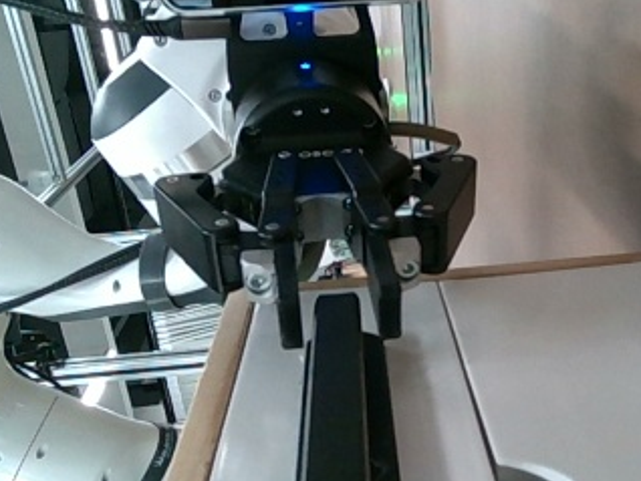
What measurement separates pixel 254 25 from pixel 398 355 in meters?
0.150

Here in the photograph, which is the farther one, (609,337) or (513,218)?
(513,218)

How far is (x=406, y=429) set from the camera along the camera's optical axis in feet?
0.727

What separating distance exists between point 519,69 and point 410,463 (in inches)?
20.30

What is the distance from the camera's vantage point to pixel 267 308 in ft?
1.041

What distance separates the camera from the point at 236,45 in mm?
335

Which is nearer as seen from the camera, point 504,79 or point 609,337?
point 609,337

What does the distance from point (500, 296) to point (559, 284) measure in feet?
0.086

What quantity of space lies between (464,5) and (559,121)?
387 millimetres

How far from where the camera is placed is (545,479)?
0.629ft

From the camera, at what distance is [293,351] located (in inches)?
10.87

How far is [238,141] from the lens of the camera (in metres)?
0.328

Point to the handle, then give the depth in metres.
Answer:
[335,449], 0.166 metres

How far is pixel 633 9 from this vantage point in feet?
1.254

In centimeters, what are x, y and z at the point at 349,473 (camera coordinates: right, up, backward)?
(0.6, -4.8, -15.8)

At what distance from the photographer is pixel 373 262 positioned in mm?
257

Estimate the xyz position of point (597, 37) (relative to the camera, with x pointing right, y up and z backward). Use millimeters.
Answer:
(160, 117, -446)

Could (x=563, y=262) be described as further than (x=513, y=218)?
No
